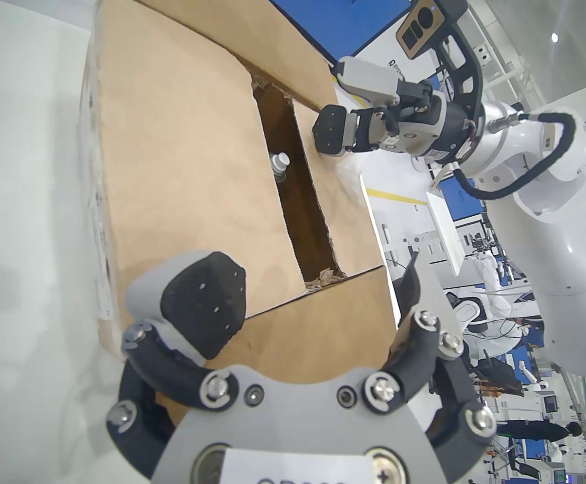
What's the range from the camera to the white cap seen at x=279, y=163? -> Close to 27.2 cm.
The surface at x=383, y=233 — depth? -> Looks like 245.6 cm.
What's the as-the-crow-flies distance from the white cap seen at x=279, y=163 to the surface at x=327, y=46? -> It's about 303.1 cm.
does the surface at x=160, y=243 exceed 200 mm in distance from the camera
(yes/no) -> no
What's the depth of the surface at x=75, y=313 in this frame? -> Roughly 18.6 cm from the viewpoint.
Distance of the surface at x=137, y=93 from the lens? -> 11.5 cm, roughly.
